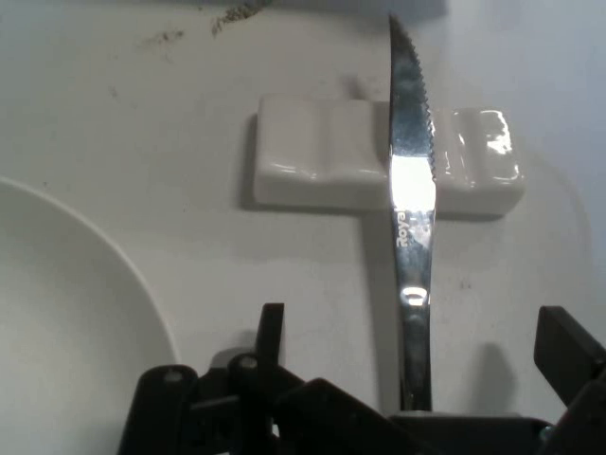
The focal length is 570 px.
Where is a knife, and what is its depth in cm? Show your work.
Position in the image: (412, 190)
Edges: (393, 214), (435, 212)
Size in pixels = √((435 - 393)² + (214 - 212)²) = 42 px
Real size ≈ 1.6 cm
Distance from the camera = focal length × real size / size in pixels = 570 × 1.6 / 42 = 21.7 cm
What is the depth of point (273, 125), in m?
0.218
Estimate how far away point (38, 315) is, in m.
0.190
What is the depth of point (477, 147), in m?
0.226
